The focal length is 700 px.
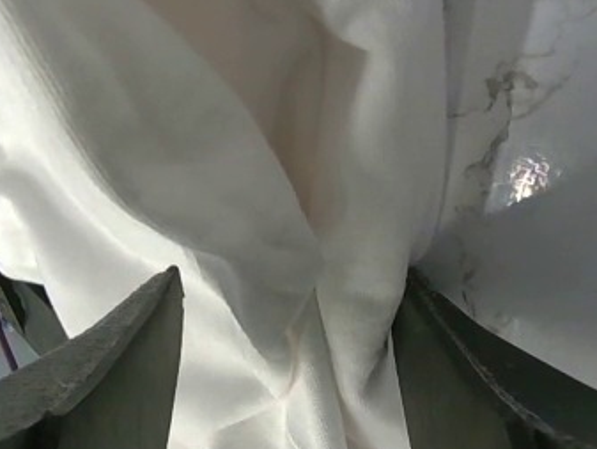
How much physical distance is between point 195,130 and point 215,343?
6.7 centimetres

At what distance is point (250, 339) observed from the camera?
0.446 feet

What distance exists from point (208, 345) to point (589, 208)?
0.329ft

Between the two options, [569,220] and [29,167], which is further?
[29,167]

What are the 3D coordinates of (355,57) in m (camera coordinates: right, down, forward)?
(0.009, -0.026, 0.107)

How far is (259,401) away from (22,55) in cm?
9.4

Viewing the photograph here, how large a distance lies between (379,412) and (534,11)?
0.090 m

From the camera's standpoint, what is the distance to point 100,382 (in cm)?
9.0

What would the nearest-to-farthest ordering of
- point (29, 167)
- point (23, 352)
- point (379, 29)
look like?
point (379, 29)
point (29, 167)
point (23, 352)

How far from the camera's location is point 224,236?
124 millimetres

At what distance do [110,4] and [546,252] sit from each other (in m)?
0.081

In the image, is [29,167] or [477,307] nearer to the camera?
[477,307]

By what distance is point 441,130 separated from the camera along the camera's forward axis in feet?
0.367

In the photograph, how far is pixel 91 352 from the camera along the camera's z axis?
10.1 centimetres

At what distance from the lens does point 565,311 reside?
11.8 cm

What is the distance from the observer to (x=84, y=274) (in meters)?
0.222

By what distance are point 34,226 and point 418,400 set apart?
0.156 meters

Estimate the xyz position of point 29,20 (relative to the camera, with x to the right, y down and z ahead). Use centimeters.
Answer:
(-4.2, -3.2, 10.6)

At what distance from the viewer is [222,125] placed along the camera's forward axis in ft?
0.391

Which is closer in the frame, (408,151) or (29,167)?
(408,151)

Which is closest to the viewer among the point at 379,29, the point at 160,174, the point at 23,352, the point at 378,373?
the point at 379,29

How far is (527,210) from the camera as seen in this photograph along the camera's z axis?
11.1 centimetres

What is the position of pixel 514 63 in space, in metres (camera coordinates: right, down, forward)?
(0.031, -0.023, 0.097)
